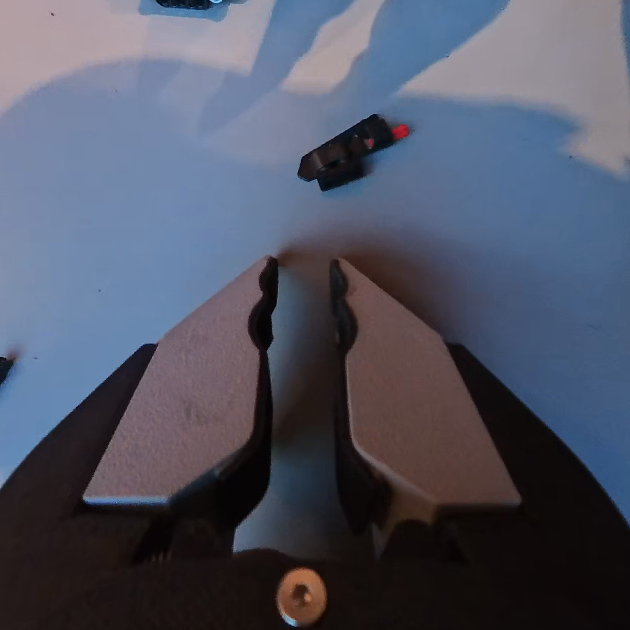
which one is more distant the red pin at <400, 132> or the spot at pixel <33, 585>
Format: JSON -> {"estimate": "red pin at <400, 132>"}
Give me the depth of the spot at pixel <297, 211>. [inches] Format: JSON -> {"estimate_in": 6.3}
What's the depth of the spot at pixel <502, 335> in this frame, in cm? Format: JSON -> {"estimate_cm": 14.8}
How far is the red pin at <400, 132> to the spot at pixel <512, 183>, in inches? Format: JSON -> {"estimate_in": 1.8}
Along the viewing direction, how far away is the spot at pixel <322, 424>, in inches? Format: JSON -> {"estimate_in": 5.7}
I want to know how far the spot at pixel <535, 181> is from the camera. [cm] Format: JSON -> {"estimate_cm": 16.0}
